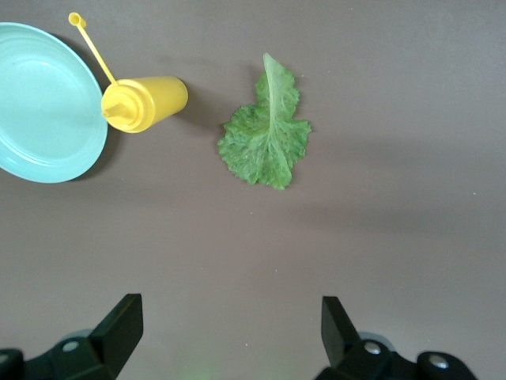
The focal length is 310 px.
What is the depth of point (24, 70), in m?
0.389
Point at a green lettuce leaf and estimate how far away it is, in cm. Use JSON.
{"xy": [261, 146], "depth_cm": 40.7}
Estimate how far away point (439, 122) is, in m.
0.404
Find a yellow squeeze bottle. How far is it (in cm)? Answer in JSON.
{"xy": [136, 103], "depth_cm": 26.2}
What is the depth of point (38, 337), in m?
0.569
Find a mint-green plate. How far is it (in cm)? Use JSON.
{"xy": [53, 124], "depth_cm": 41.5}
